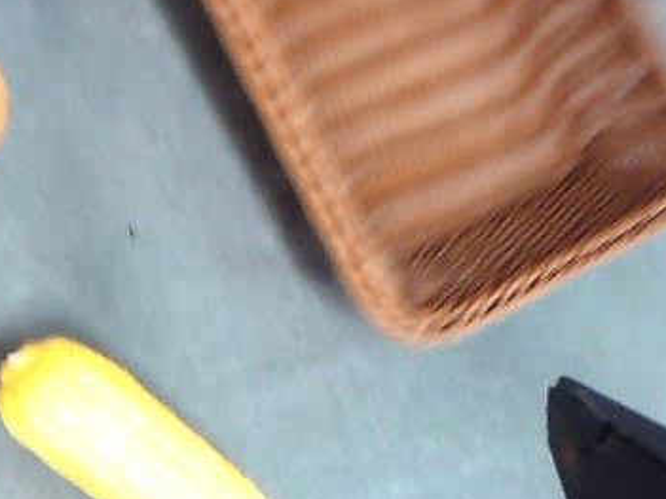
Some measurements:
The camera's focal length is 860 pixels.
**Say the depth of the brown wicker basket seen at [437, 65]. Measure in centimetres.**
Looks like 47.7 cm.

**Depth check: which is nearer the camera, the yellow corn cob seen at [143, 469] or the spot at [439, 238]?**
The yellow corn cob seen at [143, 469] is nearer the lens.

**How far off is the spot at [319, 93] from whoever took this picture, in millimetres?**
440 mm from the camera.

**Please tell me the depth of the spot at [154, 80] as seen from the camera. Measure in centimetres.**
That's 40.0 cm.

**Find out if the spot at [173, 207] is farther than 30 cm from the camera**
Yes.

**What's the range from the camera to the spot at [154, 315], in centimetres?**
It's about 36.1 cm away.

